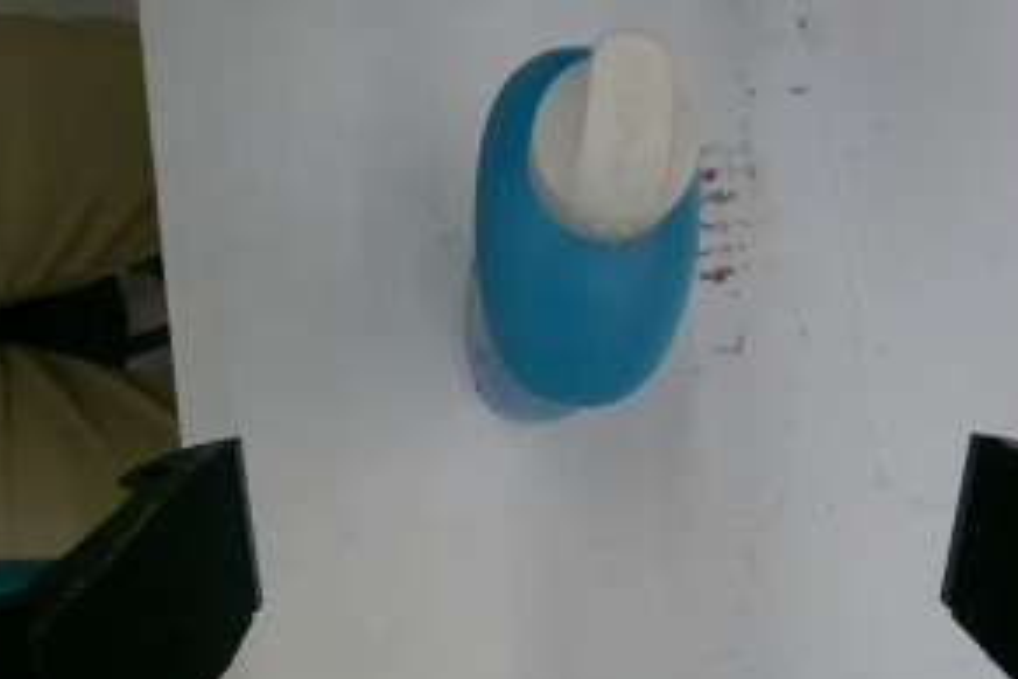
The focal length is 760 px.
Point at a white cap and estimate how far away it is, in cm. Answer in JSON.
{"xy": [613, 152], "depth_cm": 13.9}
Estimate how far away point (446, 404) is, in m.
0.328
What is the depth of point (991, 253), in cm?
35.3
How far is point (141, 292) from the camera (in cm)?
83.5
